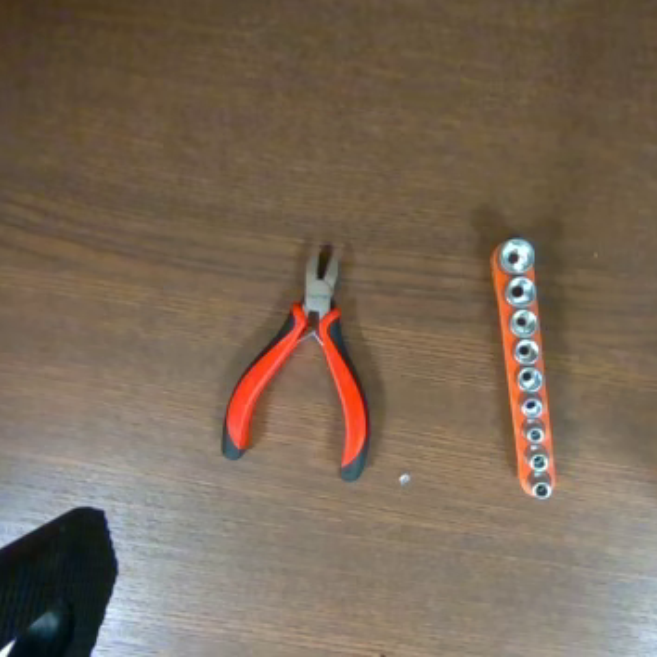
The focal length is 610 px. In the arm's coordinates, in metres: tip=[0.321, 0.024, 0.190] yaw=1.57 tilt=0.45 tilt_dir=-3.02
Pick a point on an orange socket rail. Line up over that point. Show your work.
Orange socket rail: pixel (515, 279)
Where the gripper would land: (424, 390)
Gap right in the image ≈ 0.041 m
Gap up in the image ≈ 0.053 m
Image right, in the arm's axes = (cos(yaw), sin(yaw)) = (cos(1.57), sin(1.57)) = (0.001, 1.000)
Image up, in the arm's axes = (-sin(yaw), cos(yaw)) = (-1.000, 0.001)
Move = gap right · image right + gap up · image up = 0.041 · (0.001, 1.000) + 0.053 · (-1.000, 0.001) = (-0.053, 0.041) m
Target = tip + move = (0.321, 0.024) + (-0.053, 0.041) = (0.268, 0.065) m
Length of the move = √((-0.053)² + 0.041²) = 0.067 m
Lined up to begin with (within 0.02 m)? 0.067 ≥ 0.02, so no
